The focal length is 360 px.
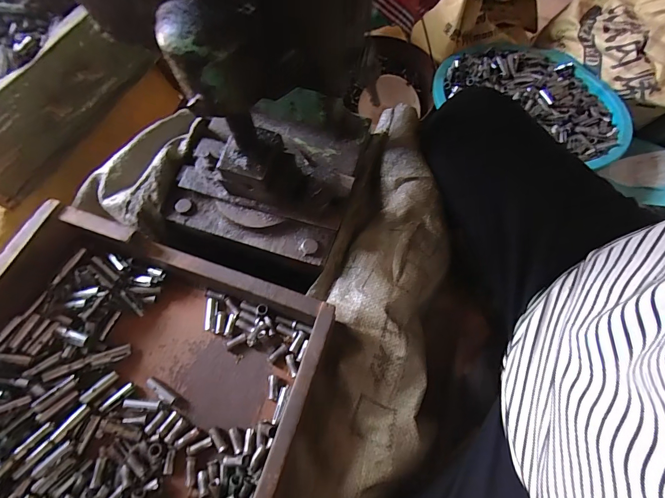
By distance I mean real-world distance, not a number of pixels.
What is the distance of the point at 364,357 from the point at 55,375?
325 millimetres

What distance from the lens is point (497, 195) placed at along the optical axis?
1.697ft

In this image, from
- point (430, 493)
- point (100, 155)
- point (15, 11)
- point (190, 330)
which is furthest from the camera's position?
point (100, 155)

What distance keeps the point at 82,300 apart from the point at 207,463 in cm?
21.5

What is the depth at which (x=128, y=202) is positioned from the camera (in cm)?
43.3

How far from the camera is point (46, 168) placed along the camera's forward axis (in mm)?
530

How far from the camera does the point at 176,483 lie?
13.81 inches

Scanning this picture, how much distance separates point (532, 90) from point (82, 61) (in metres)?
0.767

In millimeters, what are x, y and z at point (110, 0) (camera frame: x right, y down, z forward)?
(-154, -172, 248)

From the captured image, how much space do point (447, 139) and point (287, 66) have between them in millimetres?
308

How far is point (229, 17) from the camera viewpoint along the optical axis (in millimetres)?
224

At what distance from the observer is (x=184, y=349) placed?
40.8cm

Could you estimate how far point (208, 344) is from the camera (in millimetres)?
411

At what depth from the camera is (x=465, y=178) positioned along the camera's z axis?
515mm

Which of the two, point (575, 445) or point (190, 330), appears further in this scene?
point (190, 330)

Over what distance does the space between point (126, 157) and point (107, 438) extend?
0.321 meters

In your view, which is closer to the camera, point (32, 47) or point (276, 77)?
point (276, 77)

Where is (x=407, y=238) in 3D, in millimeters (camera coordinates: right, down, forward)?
(95, -13, 454)

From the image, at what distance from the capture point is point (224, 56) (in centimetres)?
23.6

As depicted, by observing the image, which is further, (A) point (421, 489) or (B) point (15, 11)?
(B) point (15, 11)

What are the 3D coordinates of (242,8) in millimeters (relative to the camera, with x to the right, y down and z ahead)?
(-55, -147, 219)

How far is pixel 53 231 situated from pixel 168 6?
28.7 cm

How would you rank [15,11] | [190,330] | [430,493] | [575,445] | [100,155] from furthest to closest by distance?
[100,155], [15,11], [190,330], [430,493], [575,445]
